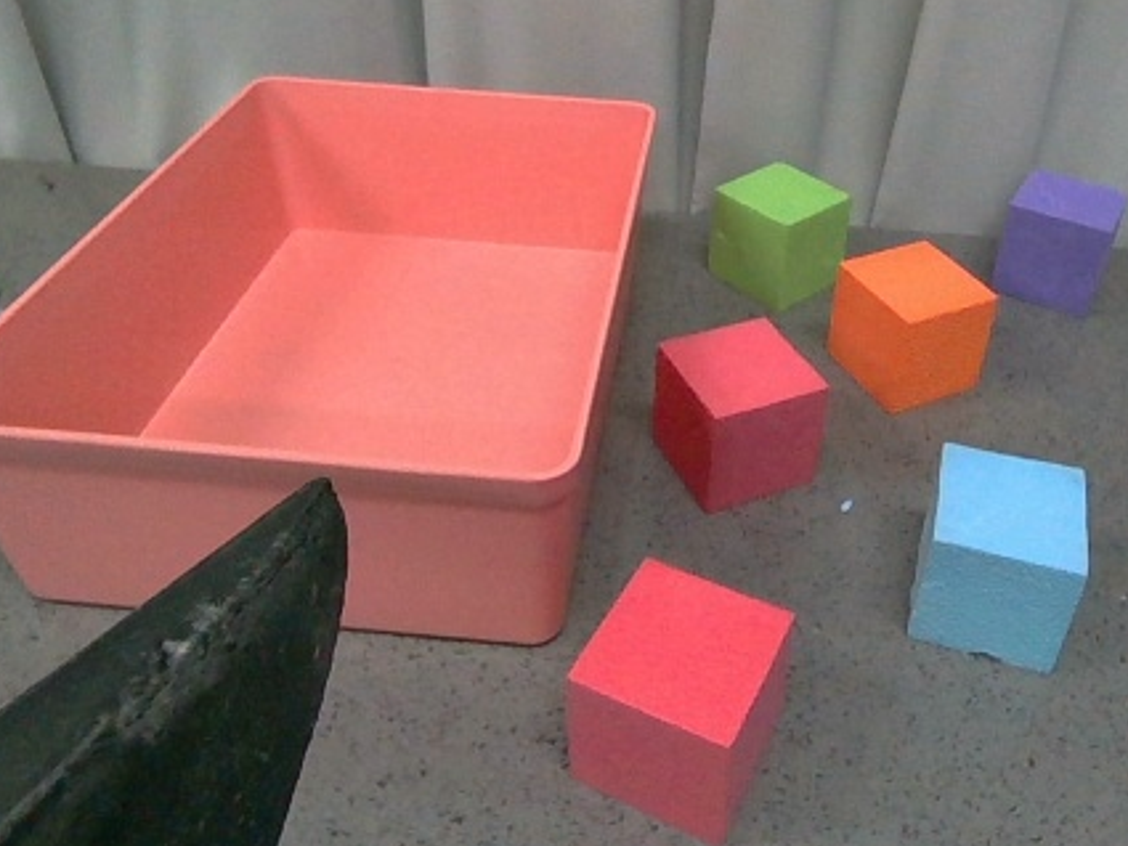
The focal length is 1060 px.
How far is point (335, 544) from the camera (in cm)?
9.8
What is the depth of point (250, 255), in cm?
62.1
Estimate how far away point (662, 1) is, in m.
0.663
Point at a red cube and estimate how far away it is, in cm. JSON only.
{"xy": [675, 685], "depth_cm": 34.2}
